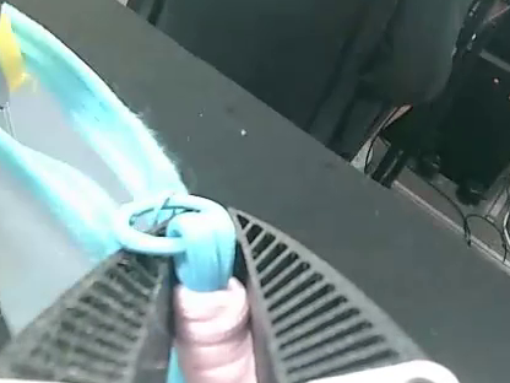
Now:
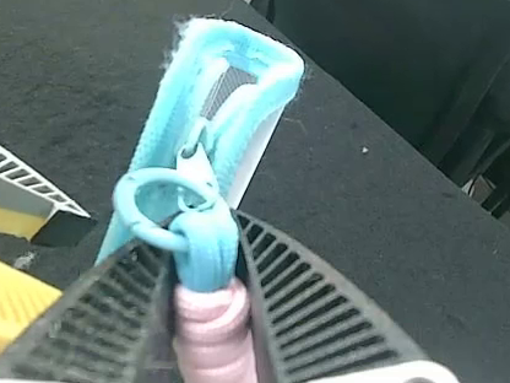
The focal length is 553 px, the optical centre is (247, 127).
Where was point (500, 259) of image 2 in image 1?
[381, 219]
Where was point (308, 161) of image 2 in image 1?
[185, 152]
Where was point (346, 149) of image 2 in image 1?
[223, 133]
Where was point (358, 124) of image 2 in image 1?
[235, 107]
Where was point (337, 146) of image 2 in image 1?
[215, 133]
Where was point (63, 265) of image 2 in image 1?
out of view
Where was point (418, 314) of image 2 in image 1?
hidden
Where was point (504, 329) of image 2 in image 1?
[389, 287]
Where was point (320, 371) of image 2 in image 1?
on the gripper
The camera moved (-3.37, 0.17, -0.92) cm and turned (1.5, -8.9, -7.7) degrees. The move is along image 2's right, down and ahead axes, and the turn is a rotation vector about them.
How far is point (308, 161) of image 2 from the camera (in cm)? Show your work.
In image 1: (185, 152)
Lens distortion: small
Without the rotation = (185, 152) rotated by (-1.5, 8.9, 7.7) degrees = (267, 164)
Shift in x = 267 − 308 = -41 px
Pixels from centre = 267 − 247 = 20 px
Depth = (focal length × move right − pixels from centre × move ahead) ÷ shift = (553 × (-3.37) − 20 × (-0.92)) ÷ (-41) = (-1863.61 − (-18.4)) ÷ (-41) = -1845.21 ÷ (-41) = 45.0 cm
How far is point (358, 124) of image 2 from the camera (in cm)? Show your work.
In image 1: (235, 107)
Lens distortion: small
Without the rotation = (235, 107) rotated by (-1.5, 8.9, 7.7) degrees = (323, 126)
Shift in x = 323 − 358 = -35 px
Pixels from centre = 323 − 247 = 76 px
Depth = (focal length × move right − pixels from centre × move ahead) ÷ shift = (553 × (-3.37) − 76 × (-0.92)) ÷ (-35) = (-1863.61 − (-69.92)) ÷ (-35) = -1793.69 ÷ (-35) = 51.2 cm
